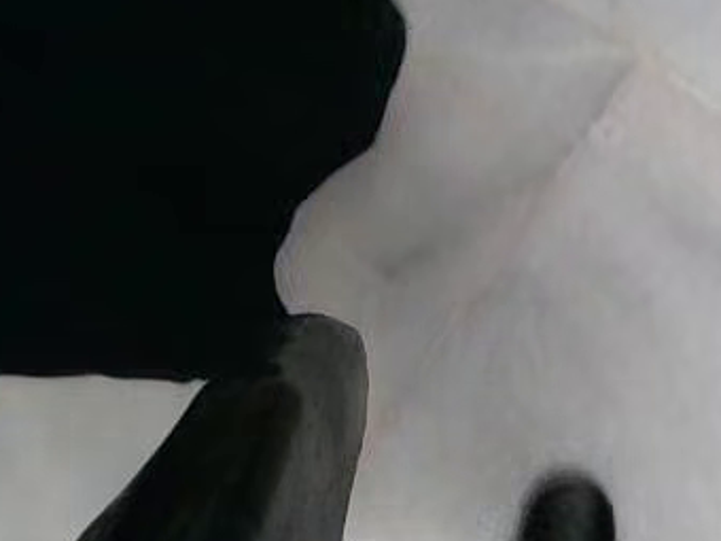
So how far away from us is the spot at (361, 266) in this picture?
65.1 centimeters
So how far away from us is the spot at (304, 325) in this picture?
9.0 centimeters
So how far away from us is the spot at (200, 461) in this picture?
6.9 centimeters
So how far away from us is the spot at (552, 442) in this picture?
60.3 centimeters
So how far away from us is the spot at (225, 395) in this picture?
7.6 centimeters
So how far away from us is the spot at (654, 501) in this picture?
58.1 centimeters
